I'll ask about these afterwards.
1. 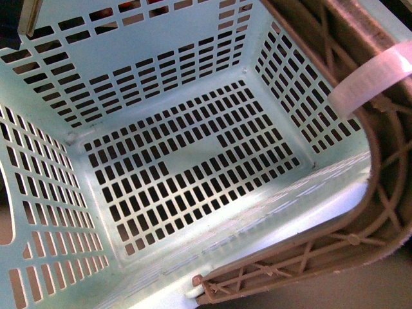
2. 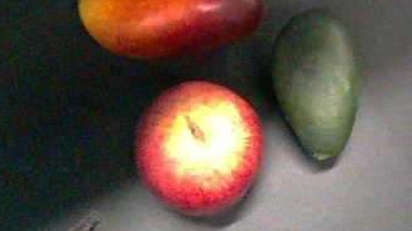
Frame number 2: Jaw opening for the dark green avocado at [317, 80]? The width across the dark green avocado at [317, 80] works out to 0.055 metres.
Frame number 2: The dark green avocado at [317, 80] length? The estimated length of the dark green avocado at [317, 80] is 0.102 metres.
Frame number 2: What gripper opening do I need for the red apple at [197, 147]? From the image, the width of the red apple at [197, 147] is estimated at 0.071 metres.
